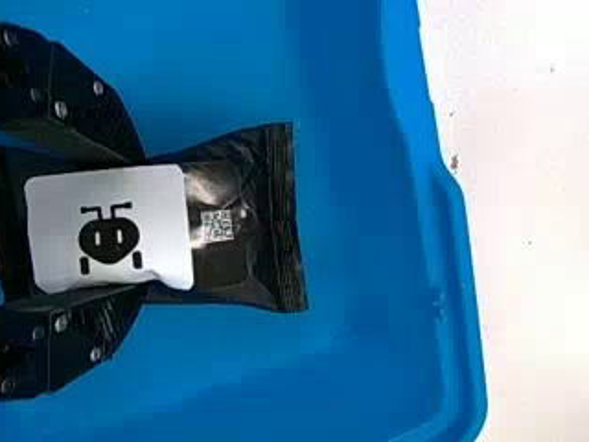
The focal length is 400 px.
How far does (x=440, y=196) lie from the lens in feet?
0.48

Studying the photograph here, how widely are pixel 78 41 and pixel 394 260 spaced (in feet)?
0.54

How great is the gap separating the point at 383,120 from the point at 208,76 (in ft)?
0.27

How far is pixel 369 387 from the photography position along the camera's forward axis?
7.32 inches

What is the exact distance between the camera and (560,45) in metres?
0.22

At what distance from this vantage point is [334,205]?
0.21 meters

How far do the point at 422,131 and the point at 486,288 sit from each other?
5.90 inches

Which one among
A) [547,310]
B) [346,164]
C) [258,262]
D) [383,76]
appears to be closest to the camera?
[383,76]

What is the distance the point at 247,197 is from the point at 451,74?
0.434 ft

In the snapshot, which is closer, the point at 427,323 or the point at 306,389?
the point at 427,323

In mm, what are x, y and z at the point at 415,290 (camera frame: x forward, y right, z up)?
(172, 51, -29)

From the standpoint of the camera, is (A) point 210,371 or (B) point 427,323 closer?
(B) point 427,323

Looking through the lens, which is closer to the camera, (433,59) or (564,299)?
(433,59)

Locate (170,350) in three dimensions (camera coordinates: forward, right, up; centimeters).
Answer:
(20.2, -6.4, -6.7)

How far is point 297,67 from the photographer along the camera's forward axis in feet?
0.61

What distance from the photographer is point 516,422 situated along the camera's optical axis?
283 mm

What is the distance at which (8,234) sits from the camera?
0.507 ft

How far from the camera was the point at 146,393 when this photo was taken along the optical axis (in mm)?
202

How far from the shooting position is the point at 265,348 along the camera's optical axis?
214mm

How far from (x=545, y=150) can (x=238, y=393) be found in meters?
0.22

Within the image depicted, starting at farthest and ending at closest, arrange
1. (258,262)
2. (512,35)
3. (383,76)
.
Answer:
(512,35) → (258,262) → (383,76)

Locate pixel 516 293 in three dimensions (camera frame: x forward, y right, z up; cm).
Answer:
(25.6, 13.9, -4.6)

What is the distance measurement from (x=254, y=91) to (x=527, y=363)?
250 millimetres
